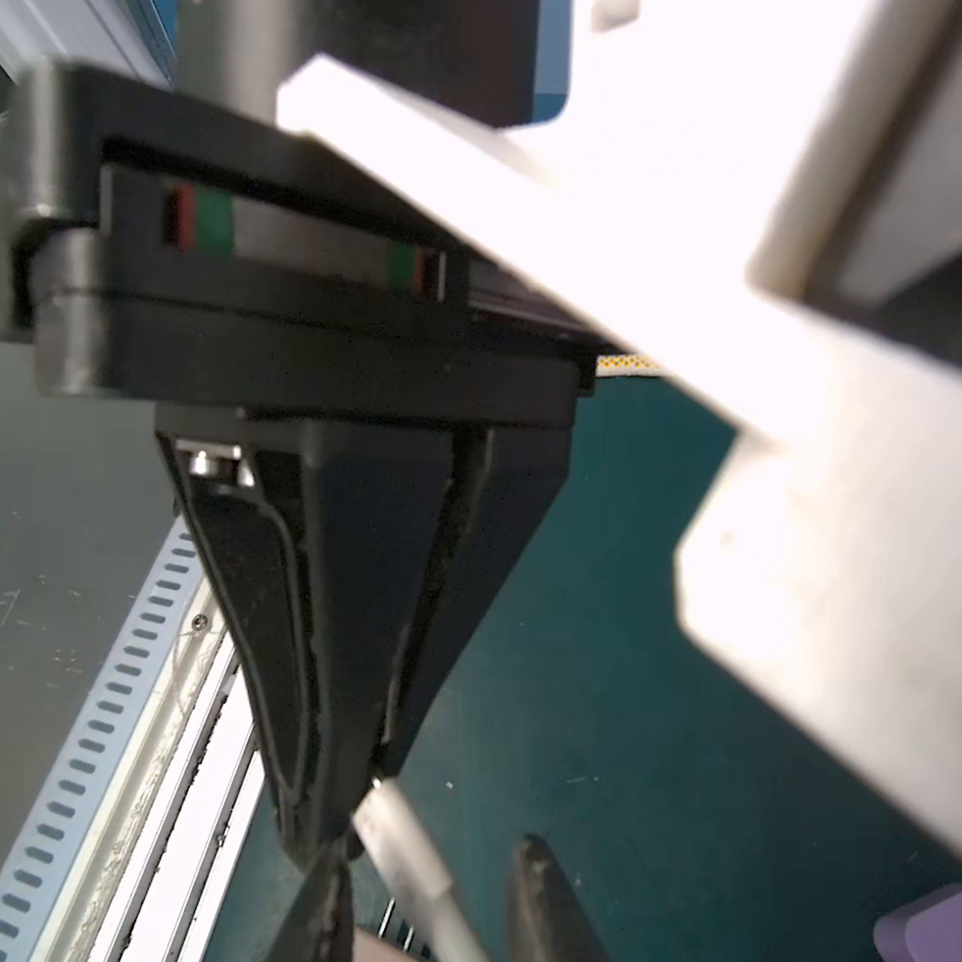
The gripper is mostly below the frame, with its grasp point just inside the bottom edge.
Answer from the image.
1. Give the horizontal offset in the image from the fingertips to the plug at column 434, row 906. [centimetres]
0.2 cm to the right
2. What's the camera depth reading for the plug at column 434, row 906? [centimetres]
~10.7 cm
